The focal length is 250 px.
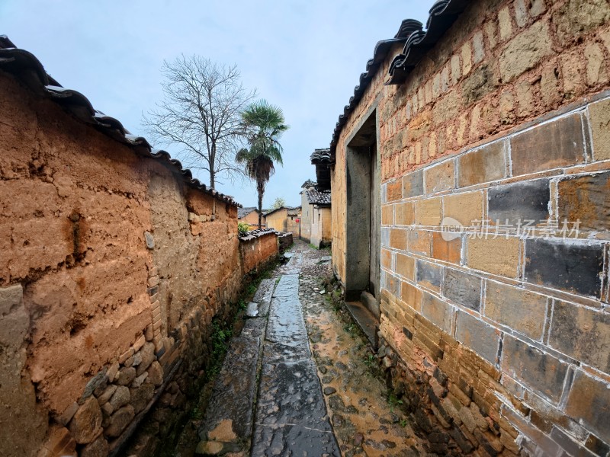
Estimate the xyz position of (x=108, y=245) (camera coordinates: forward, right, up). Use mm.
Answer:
(1668, -1289, -113)

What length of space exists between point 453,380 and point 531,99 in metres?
1.73

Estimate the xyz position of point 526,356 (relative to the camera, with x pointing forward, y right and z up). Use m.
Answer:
(1.23, 1.08, -0.62)

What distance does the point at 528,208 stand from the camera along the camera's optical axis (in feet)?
3.96

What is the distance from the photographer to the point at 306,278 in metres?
7.43

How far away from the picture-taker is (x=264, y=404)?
2.48m

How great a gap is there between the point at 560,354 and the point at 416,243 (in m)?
1.20

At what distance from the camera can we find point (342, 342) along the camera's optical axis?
364cm

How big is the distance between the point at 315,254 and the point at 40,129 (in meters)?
11.2

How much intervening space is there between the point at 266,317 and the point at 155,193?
10.1 feet

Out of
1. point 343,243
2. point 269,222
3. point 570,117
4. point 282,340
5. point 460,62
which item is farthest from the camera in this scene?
point 269,222

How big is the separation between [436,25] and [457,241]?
1418mm

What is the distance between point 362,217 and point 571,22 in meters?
3.54

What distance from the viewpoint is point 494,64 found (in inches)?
54.6

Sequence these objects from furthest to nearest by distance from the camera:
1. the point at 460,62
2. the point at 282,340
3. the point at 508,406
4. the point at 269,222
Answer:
the point at 269,222 → the point at 282,340 → the point at 460,62 → the point at 508,406

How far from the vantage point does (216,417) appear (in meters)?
2.35

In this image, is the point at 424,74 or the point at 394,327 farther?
the point at 394,327

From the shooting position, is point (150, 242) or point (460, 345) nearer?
point (460, 345)

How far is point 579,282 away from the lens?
102cm

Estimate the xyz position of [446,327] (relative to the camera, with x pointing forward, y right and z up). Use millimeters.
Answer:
(1803, 1004, -706)

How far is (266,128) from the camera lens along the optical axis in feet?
46.6

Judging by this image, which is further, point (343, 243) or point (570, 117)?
point (343, 243)

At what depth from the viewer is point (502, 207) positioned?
1349mm
